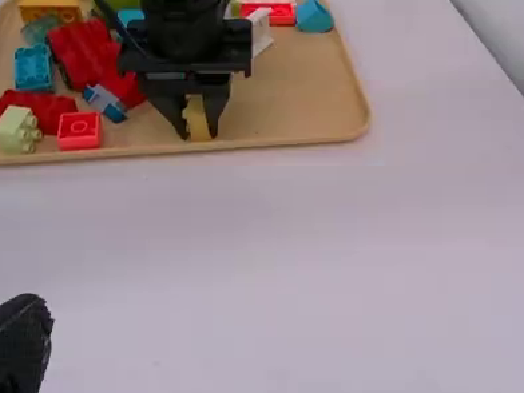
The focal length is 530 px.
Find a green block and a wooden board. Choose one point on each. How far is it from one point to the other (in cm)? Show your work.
Green block: pixel (18, 133), depth ≈ 43.0 cm
Wooden board: pixel (302, 96), depth ≈ 53.3 cm
Gap across the image ≈ 23.8 cm
Depth gap = 53.3 - 43.0 = 10.3 cm
Distance = sqrt(gap across the image^2 + depth gap^2) = sqrt(23.8^2 + 10.3^2) = 25.9 cm
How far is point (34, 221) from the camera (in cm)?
40.4
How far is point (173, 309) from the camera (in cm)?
36.3
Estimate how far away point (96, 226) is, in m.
0.41
